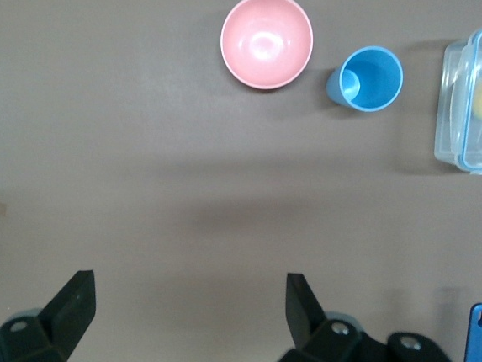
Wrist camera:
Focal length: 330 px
Question: From the jaws, how far left or right is the pink bowl at 266,37?
Answer: Estimate: 9.5 centimeters to the right.

Question: How far ahead of your fingertips is the pink bowl at 266,37, counting only the way the gripper faces?
Answer: It's 37.2 centimeters.

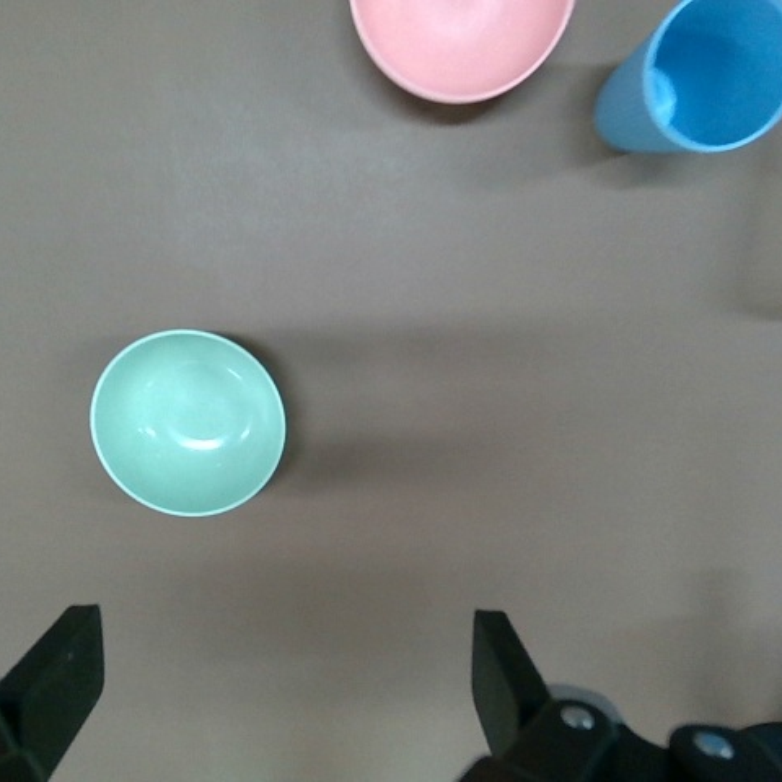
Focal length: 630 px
Question: From the jaws, how far left or right is the blue cup at 716,74?
Answer: Estimate: 24.9 centimeters to the right.

Question: How far ahead of your fingertips is the green bowl at 188,411, counting only the way the gripper faces?
Answer: It's 32.4 centimeters.

